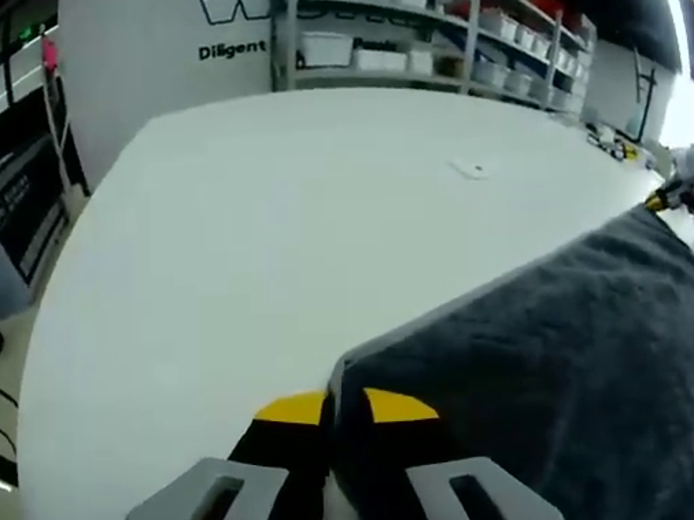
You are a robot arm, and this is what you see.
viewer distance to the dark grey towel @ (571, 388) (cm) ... 10.6
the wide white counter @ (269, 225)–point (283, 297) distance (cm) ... 7.4
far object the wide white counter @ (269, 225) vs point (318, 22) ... point (318, 22)
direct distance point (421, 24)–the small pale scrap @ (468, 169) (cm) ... 287.0
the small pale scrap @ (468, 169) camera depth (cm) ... 32.5
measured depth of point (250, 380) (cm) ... 12.5
